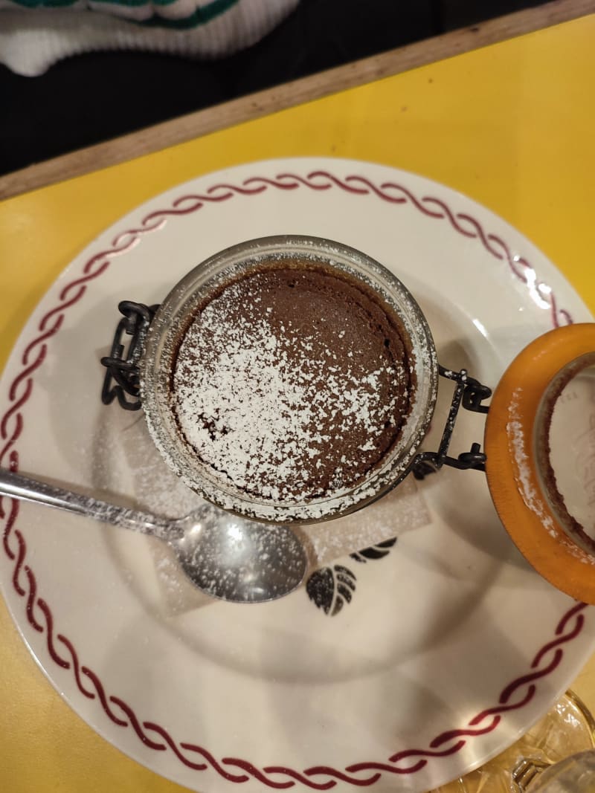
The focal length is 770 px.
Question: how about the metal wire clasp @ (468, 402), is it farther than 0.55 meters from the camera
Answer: nope

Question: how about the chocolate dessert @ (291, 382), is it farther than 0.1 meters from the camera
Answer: yep

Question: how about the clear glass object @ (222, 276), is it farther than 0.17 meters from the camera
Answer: yep

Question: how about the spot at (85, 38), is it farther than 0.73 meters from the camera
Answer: nope

